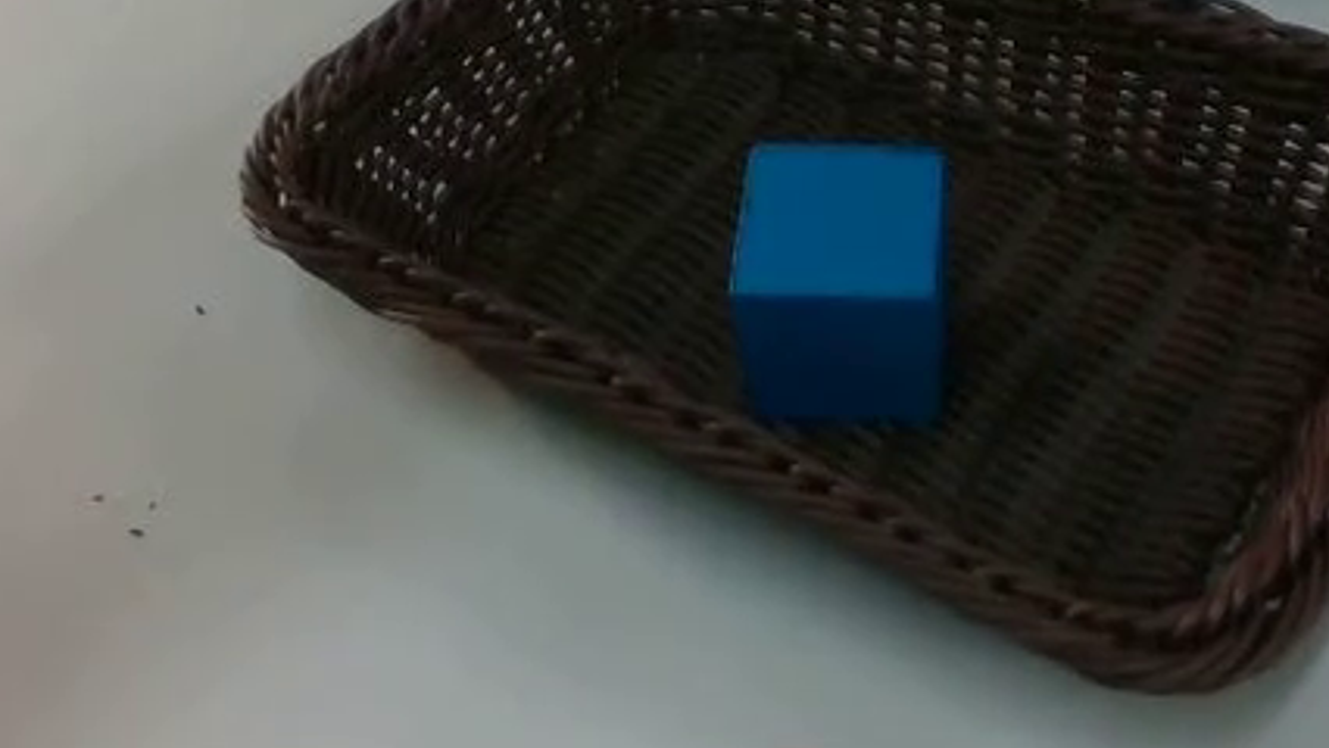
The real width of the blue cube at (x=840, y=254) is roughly 4.9 cm.
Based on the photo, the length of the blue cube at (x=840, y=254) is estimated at 7.0 cm.
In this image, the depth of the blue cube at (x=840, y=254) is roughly 45.2 cm.
